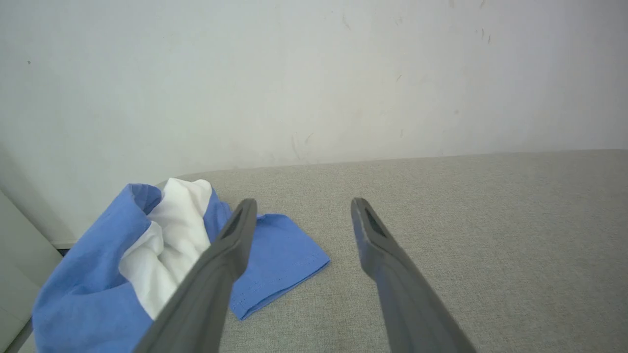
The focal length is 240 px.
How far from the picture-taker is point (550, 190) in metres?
0.33

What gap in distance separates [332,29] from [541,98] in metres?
0.53

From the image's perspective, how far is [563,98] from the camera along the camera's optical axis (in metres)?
0.56

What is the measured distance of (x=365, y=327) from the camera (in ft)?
0.66

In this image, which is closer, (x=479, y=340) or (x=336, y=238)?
(x=479, y=340)

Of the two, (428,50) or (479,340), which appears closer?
(479,340)

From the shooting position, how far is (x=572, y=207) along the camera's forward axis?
29.9 cm

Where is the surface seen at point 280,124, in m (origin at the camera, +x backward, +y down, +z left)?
(-0.566, -0.107, 0.072)

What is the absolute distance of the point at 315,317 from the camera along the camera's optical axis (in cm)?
21.1

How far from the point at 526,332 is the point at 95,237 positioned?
362 mm

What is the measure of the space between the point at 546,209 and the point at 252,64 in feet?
1.75

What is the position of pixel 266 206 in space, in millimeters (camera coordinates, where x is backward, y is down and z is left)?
(-345, 51, 65)

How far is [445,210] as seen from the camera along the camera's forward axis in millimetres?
310

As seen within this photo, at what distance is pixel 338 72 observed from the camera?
0.51 meters

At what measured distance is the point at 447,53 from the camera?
0.49 metres

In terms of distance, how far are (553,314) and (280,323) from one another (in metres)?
0.24

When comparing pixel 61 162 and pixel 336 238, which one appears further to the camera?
pixel 61 162

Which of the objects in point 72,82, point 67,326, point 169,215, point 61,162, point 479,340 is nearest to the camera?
point 67,326

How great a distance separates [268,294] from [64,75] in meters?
0.62

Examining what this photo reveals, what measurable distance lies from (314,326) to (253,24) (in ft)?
1.60

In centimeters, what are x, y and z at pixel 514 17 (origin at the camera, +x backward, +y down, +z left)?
(-45.7, -30.6, -40.5)

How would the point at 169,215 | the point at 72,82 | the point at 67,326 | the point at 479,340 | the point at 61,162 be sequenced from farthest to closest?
the point at 61,162 > the point at 72,82 > the point at 169,215 > the point at 479,340 > the point at 67,326

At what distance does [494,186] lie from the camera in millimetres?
349
